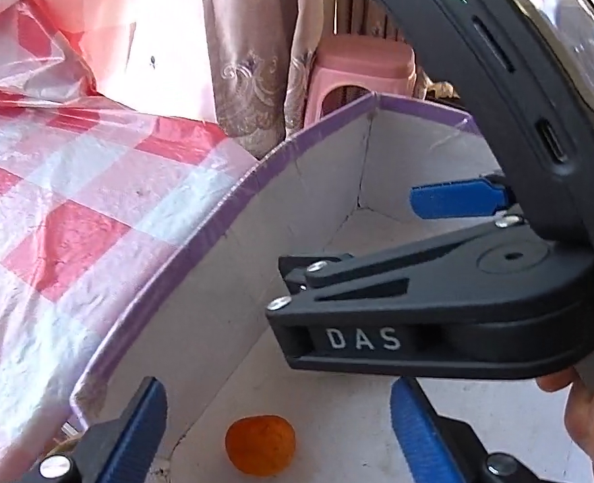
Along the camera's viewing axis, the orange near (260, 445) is 199 mm out.
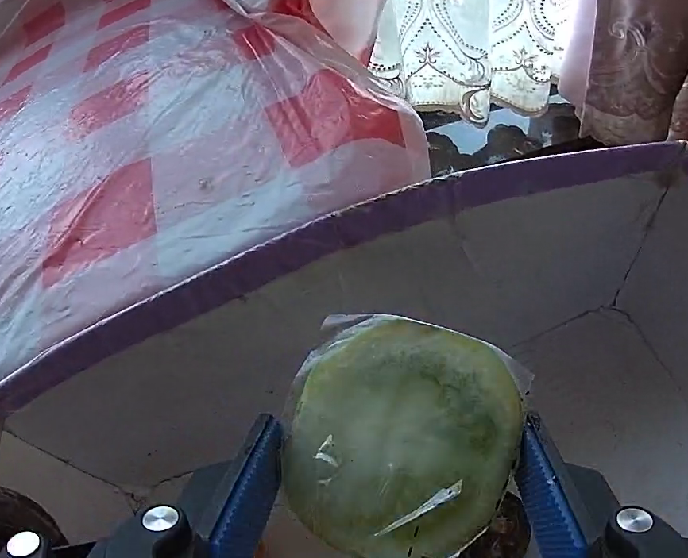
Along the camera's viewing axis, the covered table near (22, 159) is 248 mm out.
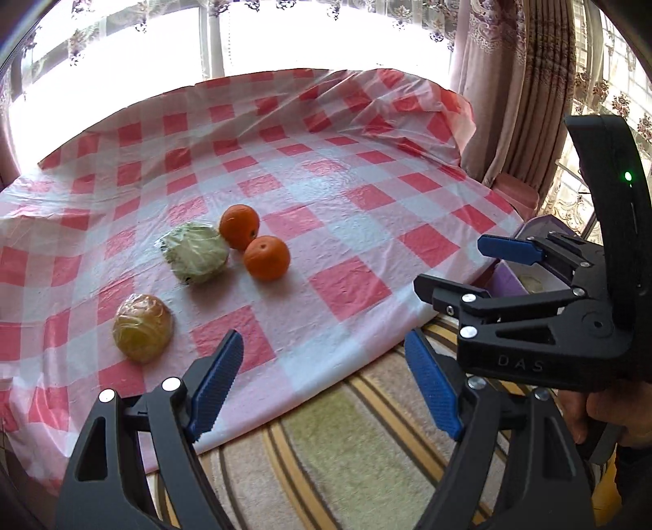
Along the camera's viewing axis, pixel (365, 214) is 300 mm out.
